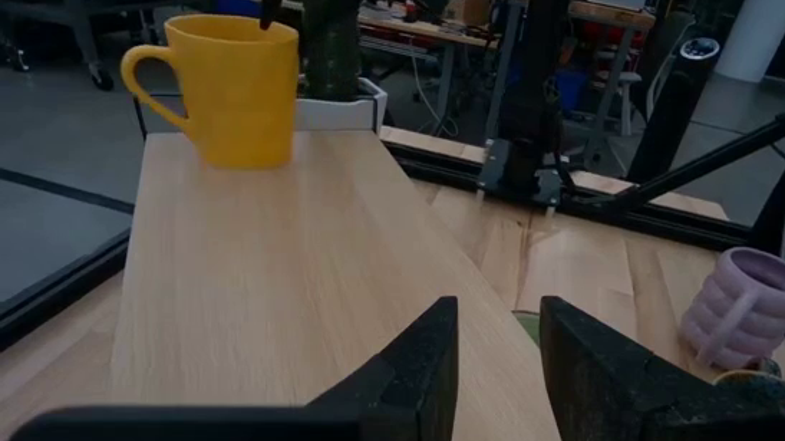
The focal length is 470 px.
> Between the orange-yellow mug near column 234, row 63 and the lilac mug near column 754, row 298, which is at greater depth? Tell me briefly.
the lilac mug
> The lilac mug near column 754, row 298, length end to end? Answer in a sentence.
It comes to about 12.9 cm.
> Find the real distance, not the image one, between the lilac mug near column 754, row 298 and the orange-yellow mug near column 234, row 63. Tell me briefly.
~46.5 cm
